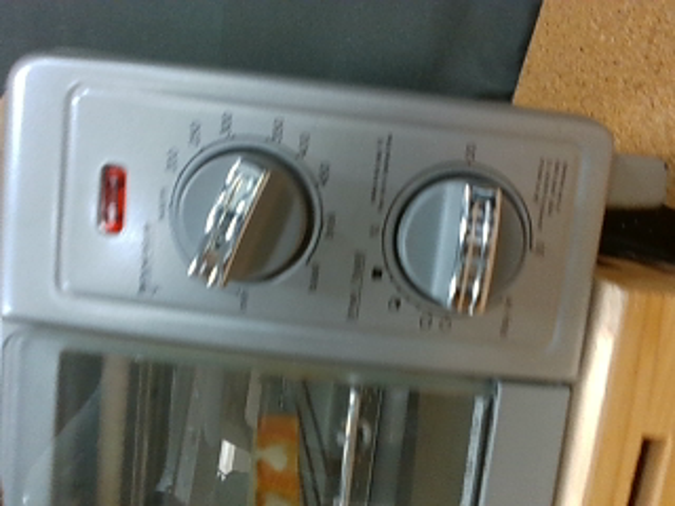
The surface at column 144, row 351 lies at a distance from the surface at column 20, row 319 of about 4 cm.
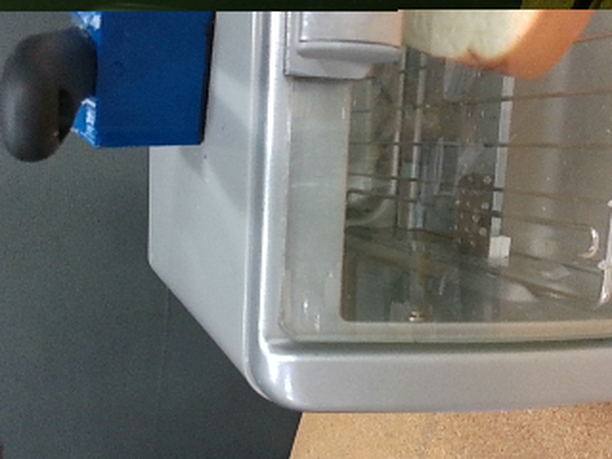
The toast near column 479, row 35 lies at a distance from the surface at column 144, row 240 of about 42 cm.
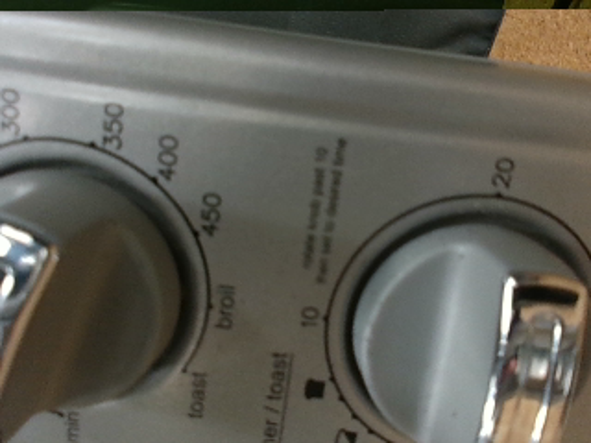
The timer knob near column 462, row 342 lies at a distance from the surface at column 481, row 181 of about 2 cm.
